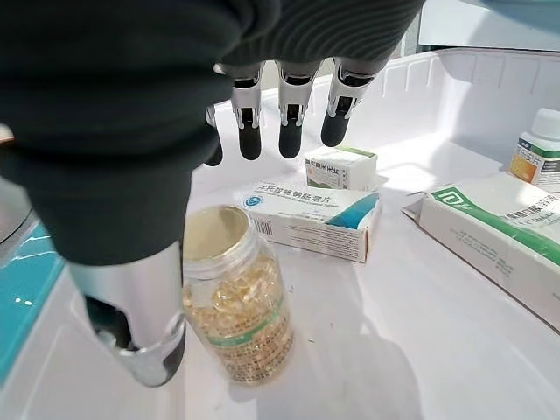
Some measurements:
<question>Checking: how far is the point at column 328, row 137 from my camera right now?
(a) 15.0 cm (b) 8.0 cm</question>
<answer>(a) 15.0 cm</answer>
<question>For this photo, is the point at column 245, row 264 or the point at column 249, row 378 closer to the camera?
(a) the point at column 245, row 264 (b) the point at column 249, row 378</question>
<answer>(a) the point at column 245, row 264</answer>
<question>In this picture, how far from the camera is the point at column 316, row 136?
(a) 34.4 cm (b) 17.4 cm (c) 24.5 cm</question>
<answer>(a) 34.4 cm</answer>
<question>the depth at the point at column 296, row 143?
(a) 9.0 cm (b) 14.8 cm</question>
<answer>(b) 14.8 cm</answer>
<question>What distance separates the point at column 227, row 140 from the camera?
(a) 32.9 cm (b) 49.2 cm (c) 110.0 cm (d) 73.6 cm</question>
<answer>(a) 32.9 cm</answer>
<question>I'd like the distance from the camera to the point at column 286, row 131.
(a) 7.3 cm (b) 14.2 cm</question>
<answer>(b) 14.2 cm</answer>
